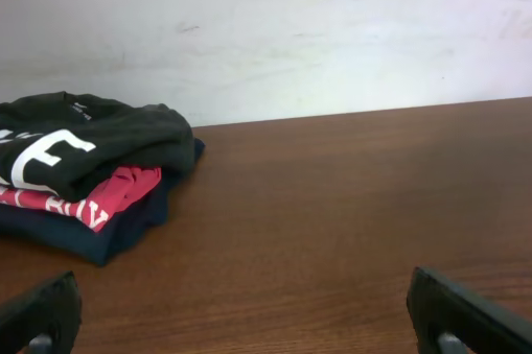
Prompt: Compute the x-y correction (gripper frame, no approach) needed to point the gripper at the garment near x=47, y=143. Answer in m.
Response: left: 0.186 m; down: 0.047 m

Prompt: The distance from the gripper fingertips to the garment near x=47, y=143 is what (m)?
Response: 0.293 m

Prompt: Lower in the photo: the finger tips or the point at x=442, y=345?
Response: the point at x=442, y=345

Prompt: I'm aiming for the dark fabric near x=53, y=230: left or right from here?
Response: left

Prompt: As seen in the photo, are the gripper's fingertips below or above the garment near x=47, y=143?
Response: below

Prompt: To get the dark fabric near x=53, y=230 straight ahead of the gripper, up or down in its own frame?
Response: down

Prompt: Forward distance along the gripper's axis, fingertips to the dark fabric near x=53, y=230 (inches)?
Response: 7.8 in

